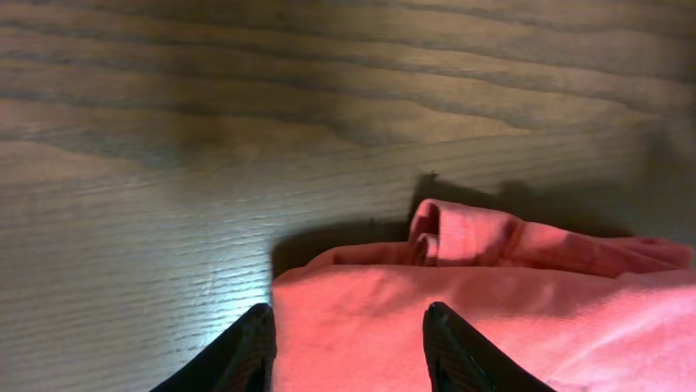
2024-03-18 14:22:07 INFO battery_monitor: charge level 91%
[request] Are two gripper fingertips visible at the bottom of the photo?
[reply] Yes, two are visible
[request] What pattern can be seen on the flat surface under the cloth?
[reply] Dark, wavy wood grain
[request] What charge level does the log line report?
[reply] The log line reports a charge level of 91%.
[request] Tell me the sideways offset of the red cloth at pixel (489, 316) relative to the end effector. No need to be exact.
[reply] Right: 6cm.
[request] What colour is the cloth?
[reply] The cloth is pinkish red.
